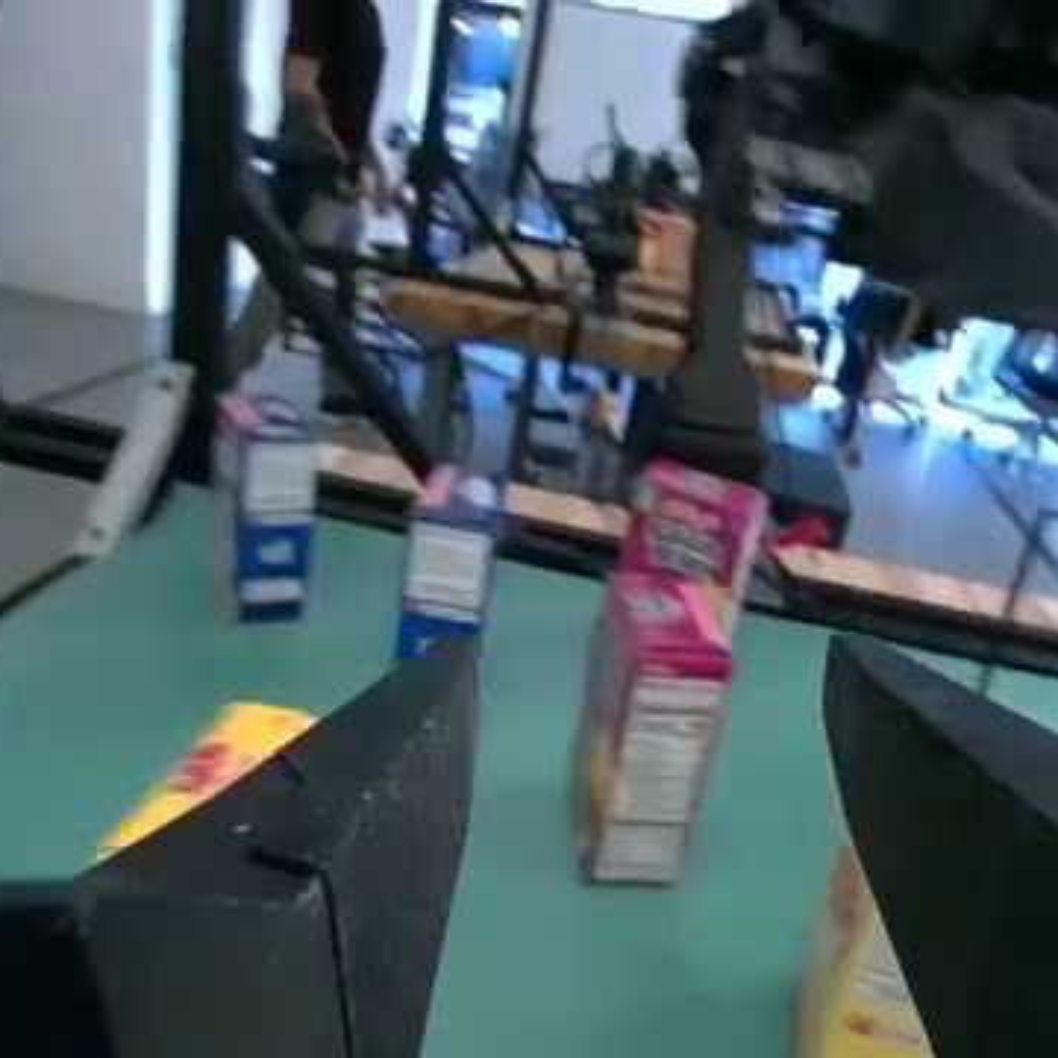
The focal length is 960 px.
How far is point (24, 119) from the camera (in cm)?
392.2
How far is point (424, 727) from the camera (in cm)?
8.1
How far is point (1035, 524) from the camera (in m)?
3.65
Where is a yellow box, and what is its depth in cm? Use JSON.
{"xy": [254, 730], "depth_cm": 28.0}
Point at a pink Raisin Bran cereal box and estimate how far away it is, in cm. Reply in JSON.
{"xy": [659, 674], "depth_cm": 38.3}
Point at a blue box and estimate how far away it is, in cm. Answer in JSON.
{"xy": [260, 459], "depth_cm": 54.4}
